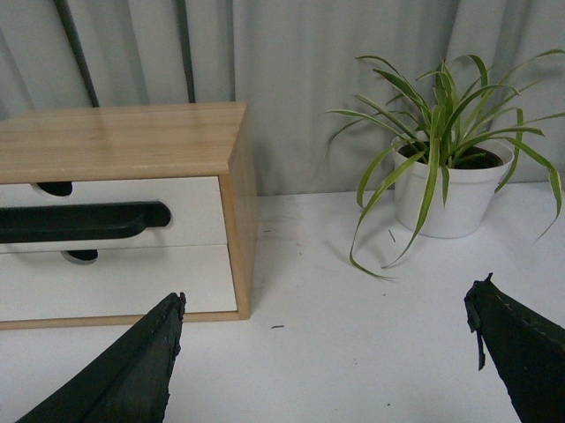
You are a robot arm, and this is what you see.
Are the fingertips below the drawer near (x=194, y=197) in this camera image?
Yes.

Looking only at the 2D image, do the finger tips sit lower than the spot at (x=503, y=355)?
No.

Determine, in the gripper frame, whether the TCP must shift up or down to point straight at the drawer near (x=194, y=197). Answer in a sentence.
Move down.

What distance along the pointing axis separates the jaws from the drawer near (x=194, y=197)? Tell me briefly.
Around 231 millimetres forward.

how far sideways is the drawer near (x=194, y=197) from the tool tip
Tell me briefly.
Looks like 95 millimetres to the left.

